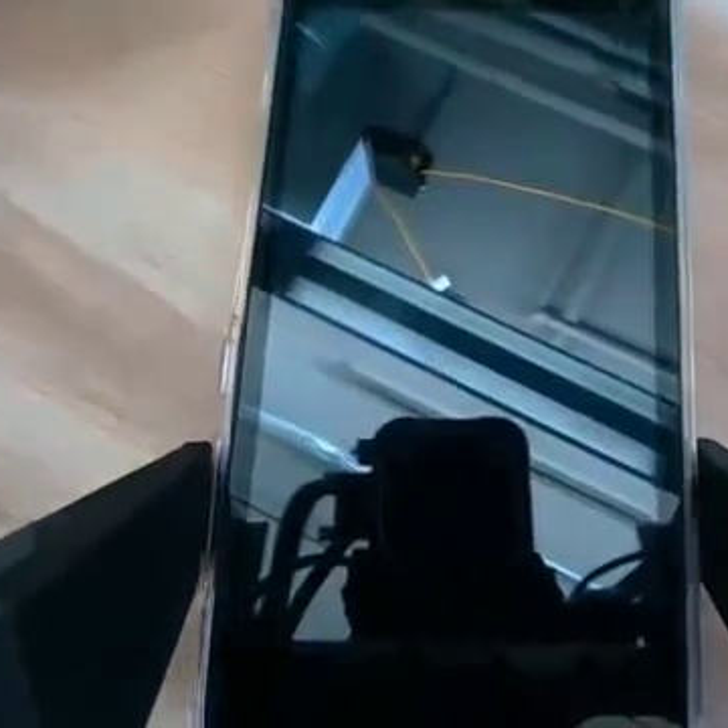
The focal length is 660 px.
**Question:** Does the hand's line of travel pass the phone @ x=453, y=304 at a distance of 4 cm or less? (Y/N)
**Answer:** Y

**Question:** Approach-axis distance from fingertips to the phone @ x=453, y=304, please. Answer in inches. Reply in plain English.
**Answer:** To be level with the phone @ x=453, y=304, the gripper must still advance 0.8 in.

